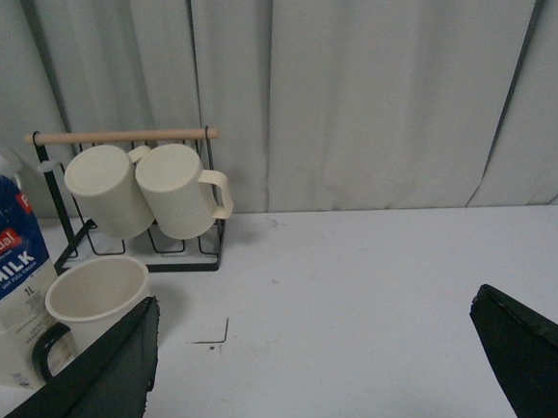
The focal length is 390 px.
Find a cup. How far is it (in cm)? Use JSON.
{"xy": [172, 178], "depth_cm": 42.2}
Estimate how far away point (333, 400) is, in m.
0.35
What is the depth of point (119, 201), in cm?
43.8
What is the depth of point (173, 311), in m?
0.46
